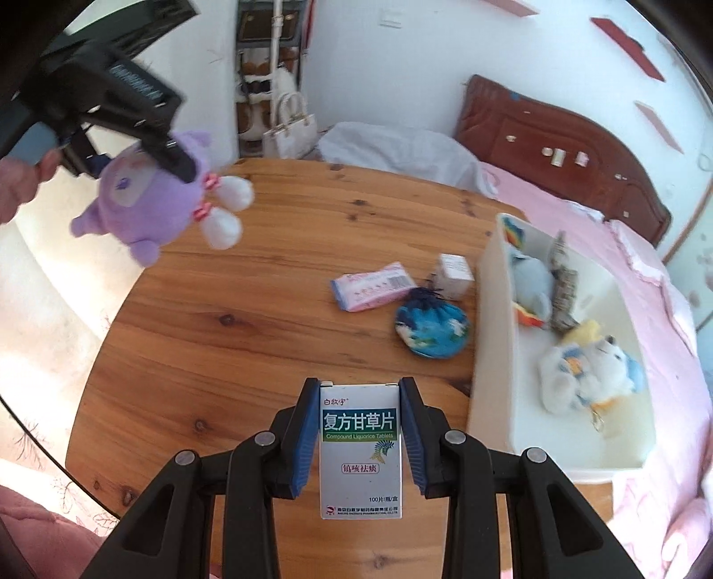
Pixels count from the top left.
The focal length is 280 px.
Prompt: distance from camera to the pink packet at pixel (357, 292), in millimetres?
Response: It's 285 millimetres away.

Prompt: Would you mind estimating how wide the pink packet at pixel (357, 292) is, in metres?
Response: Looks like 0.036 metres.

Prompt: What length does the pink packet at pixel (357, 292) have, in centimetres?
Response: My estimate is 8.7 centimetres.

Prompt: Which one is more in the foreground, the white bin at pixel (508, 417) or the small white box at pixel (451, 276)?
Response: The white bin, by the look of it.

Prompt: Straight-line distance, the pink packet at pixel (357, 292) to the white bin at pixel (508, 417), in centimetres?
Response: ~18.8 centimetres

